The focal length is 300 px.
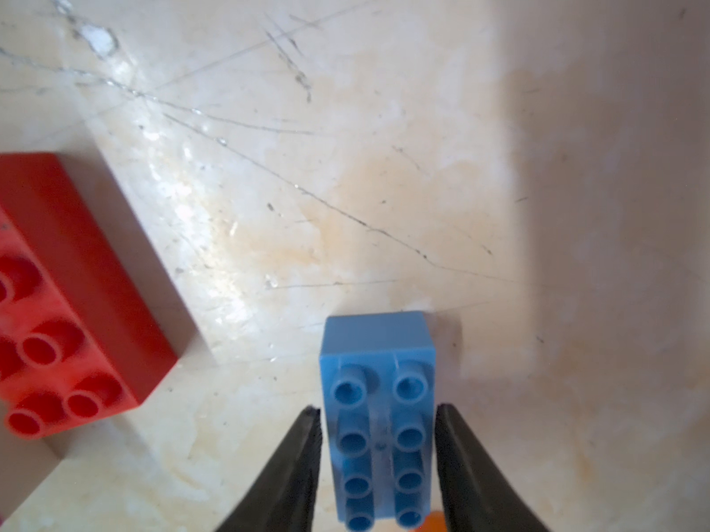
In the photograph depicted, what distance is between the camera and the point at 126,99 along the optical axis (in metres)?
0.078

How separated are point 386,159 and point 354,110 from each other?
0.014 m

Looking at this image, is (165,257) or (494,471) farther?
(165,257)

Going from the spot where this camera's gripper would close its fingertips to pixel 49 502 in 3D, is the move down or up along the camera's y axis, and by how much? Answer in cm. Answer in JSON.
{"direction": "down", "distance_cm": 3.7}

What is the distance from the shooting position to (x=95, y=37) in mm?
74

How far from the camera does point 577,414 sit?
0.373 ft

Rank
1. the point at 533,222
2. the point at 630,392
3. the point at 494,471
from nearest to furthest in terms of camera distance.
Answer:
1. the point at 494,471
2. the point at 533,222
3. the point at 630,392

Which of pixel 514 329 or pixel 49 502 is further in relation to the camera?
pixel 49 502

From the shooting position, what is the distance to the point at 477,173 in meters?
0.083

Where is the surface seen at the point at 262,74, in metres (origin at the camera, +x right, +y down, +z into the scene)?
(-0.023, -0.045, 0.076)

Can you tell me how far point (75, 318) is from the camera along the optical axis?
0.252ft

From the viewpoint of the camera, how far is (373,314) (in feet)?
0.317

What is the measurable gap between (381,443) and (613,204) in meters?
0.098

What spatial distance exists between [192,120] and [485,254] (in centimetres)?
9.0

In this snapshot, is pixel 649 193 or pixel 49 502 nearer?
pixel 649 193

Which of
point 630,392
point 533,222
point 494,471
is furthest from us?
point 630,392

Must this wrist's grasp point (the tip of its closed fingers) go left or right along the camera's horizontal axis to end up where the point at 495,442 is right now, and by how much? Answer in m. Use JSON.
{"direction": "right", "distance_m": 0.050}

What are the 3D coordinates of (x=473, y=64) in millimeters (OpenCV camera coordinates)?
(31, -49, 74)

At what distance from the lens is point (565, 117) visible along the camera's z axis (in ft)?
0.256

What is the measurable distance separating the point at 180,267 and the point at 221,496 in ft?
0.305

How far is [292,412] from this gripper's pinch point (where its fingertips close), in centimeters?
3.4

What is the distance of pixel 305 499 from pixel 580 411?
0.107 metres

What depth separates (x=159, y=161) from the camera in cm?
8.3

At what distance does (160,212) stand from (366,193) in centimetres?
5.8

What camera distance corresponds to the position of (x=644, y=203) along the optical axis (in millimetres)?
86

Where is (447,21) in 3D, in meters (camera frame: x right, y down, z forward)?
(0.023, -0.056, 0.071)

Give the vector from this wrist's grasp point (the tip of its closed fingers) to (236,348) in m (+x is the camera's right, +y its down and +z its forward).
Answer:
(-0.047, -0.024, 0.007)
